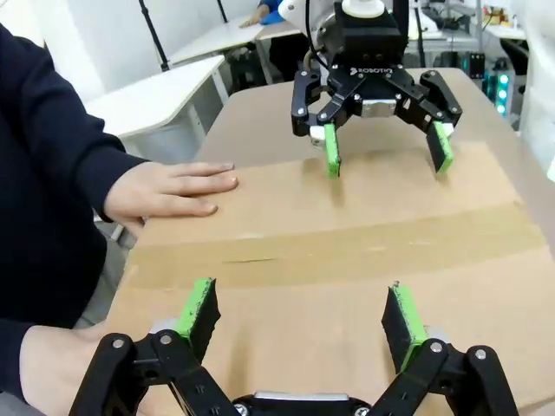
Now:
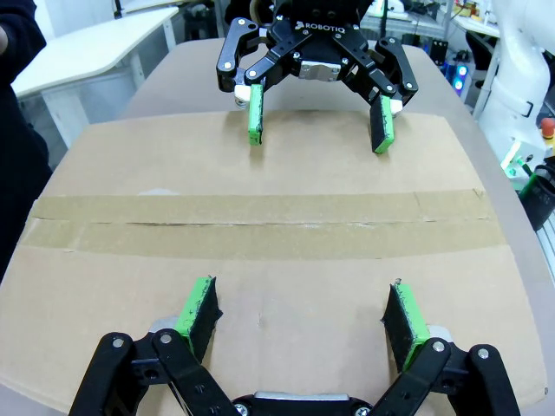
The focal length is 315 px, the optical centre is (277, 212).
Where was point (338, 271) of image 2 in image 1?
[410, 287]
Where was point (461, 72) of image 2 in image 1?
[503, 81]
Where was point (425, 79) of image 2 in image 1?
[467, 101]
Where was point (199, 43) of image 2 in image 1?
[255, 91]
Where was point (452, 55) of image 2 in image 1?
[491, 66]
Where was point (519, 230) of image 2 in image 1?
out of view
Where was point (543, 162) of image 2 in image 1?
out of view
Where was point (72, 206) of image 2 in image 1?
[172, 252]
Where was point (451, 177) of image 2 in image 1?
[497, 196]
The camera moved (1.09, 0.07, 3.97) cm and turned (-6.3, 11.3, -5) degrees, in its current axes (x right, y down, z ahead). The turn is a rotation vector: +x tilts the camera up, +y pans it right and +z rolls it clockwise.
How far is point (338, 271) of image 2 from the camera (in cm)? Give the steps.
In image 1: (410, 287)
Lens distortion: too large to triangulate
Depth by eye ≈ 16.0 cm
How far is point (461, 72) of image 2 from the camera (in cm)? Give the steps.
In image 1: (503, 81)
Lens distortion: too large to triangulate
Depth by eye ≈ 164.7 cm
